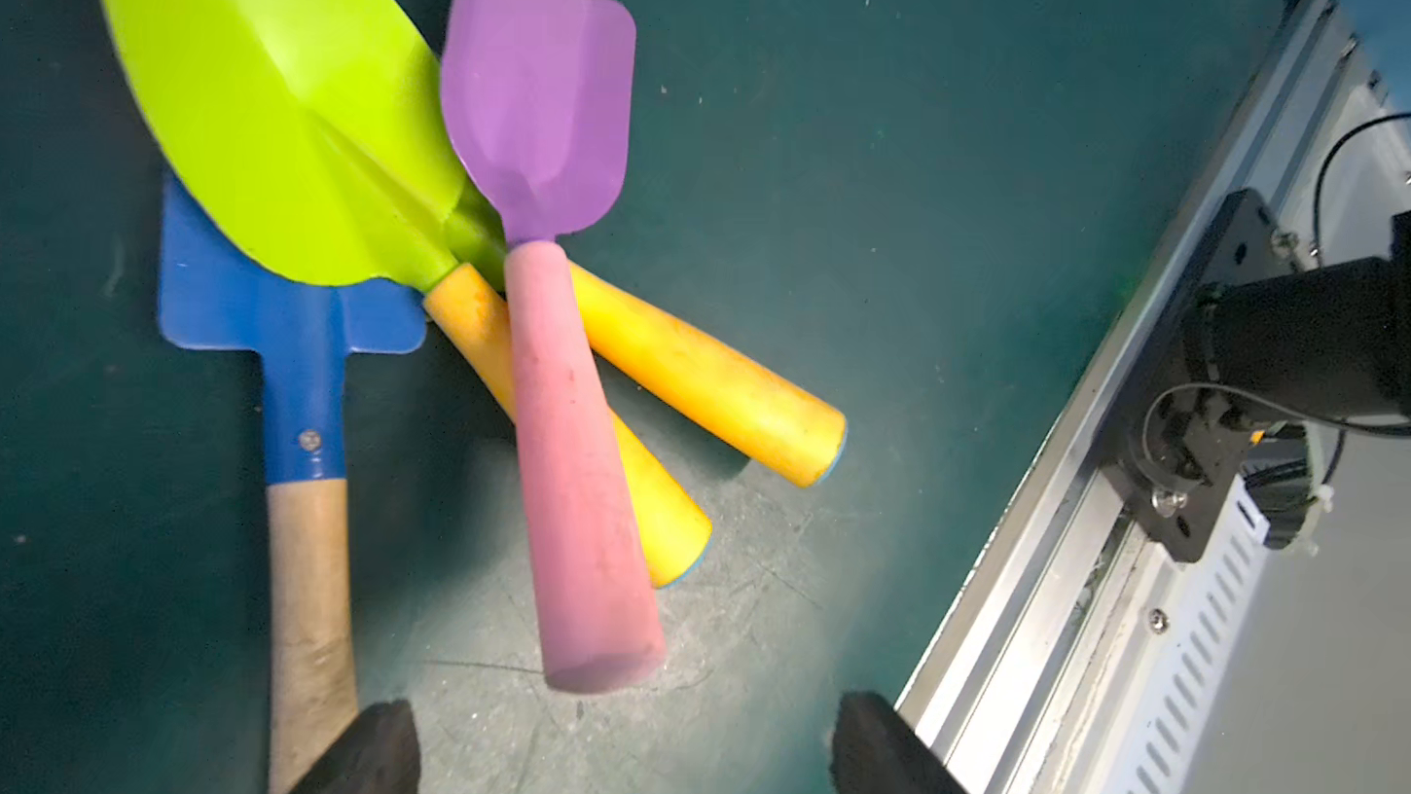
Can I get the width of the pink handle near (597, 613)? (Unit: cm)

2.0 centimeters

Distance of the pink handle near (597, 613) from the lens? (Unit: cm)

12.1 centimeters

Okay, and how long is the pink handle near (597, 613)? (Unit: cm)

9.5 centimeters

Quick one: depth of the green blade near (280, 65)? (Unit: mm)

156 millimeters

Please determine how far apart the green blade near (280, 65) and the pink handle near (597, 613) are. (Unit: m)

0.137 meters

